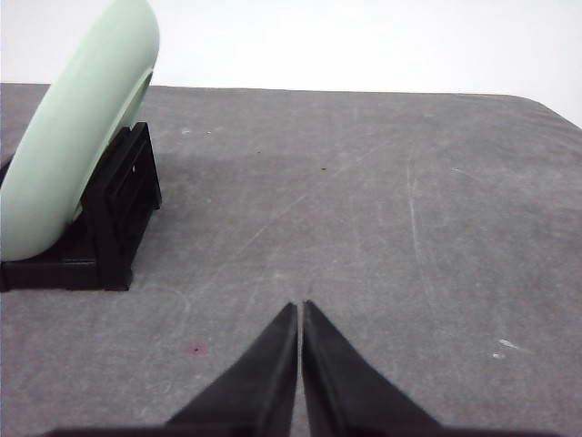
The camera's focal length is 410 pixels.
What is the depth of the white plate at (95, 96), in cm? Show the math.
True size ≈ 4.0 cm
Opposite edges: (37, 108), (103, 148)
Size in pixels = √((103 - 37)² + (148 - 108)²) = 77 px
Depth = focal length × true size / size in pixels = 410 × 4.0 / 77 = 21.3 cm
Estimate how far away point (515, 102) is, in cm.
67.9
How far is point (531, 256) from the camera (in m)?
0.337
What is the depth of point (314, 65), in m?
0.664
